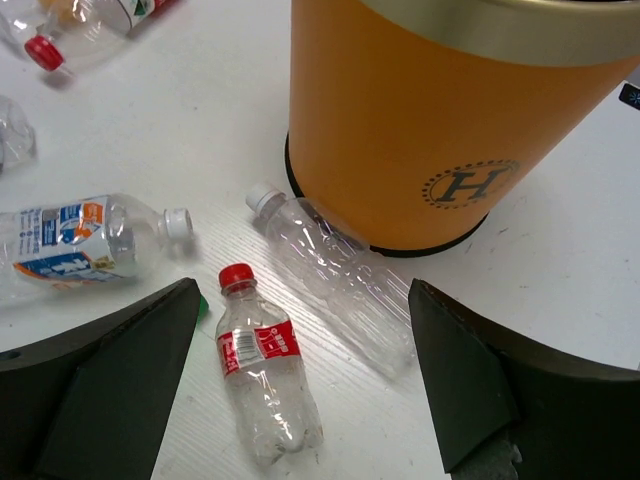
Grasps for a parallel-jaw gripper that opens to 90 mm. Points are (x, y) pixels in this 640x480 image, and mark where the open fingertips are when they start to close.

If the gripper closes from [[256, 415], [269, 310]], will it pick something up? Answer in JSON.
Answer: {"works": false, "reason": "too_narrow"}

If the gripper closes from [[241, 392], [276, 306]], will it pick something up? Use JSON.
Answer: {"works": false, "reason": "finger_hits_object"}

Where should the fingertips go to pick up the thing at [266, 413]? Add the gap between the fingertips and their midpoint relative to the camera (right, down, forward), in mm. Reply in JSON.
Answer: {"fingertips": [[210, 369], [309, 337]], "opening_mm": 84, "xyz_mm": [-49, 89, 324]}

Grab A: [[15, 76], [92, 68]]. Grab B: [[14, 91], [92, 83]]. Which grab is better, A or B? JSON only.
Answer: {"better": "A", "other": "misses"}

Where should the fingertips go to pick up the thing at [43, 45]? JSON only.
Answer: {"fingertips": [[33, 78], [76, 58]]}

